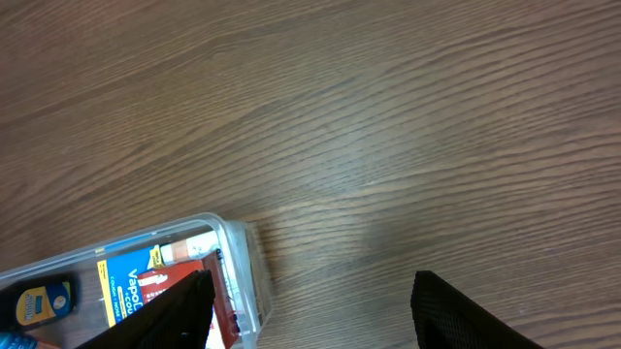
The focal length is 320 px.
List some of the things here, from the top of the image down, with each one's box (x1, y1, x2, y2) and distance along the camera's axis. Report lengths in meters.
- clear plastic bin: [0, 213, 272, 349]; 0.285 m
- blue and yellow box: [98, 246, 159, 327]; 0.342 m
- red box: [138, 250, 240, 349]; 0.292 m
- black bottle: [0, 273, 77, 332]; 0.331 m

